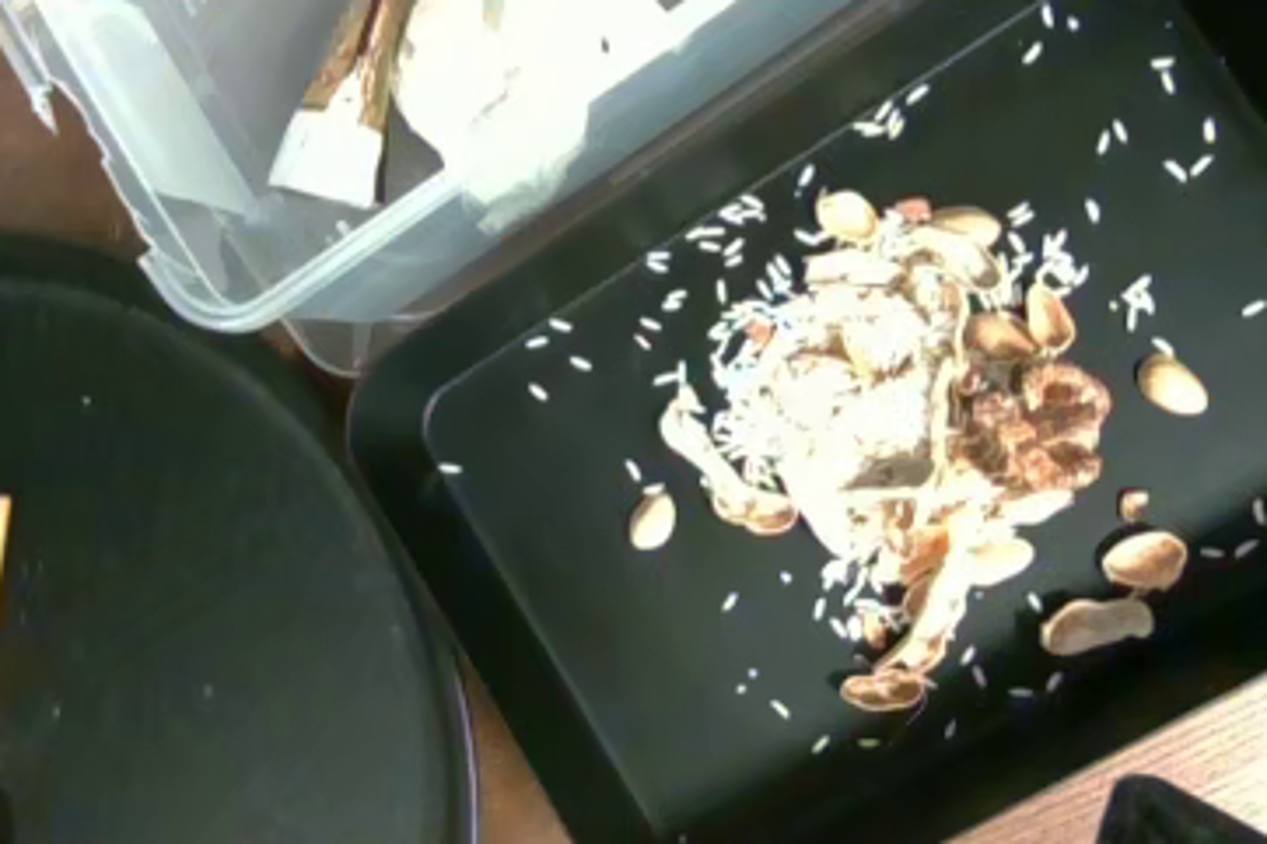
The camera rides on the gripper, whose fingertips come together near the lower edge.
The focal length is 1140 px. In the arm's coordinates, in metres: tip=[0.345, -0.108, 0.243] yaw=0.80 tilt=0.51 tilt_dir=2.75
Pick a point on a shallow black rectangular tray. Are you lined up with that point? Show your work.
Shallow black rectangular tray: pixel (663, 660)
Going straight down, the gripper lands at: (721, 569)
Error right in the picture ≈ -0.017 m
Error up in the picture ≈ -0.027 m
Picture right, in the arm's axes = (cos(yaw), sin(yaw)) = (cos(0.80), sin(0.80)) = (0.697, 0.717)
Picture up, in the arm's axes = (-sin(yaw), cos(yaw)) = (-0.717, 0.697)
Move = error right × picture right + error up × picture up = -0.017 × (0.697, 0.717) + (-0.027) × (-0.717, 0.697) = (0.008, -0.031) m
New position = tip + move = (0.345, -0.108) + (0.008, -0.031) = (0.353, -0.139) m
Length of the move = √(0.008² + (-0.031)²) = 0.032 m
Lined up (within 0.02 m)? 0.032 ≥ 0.02, so no
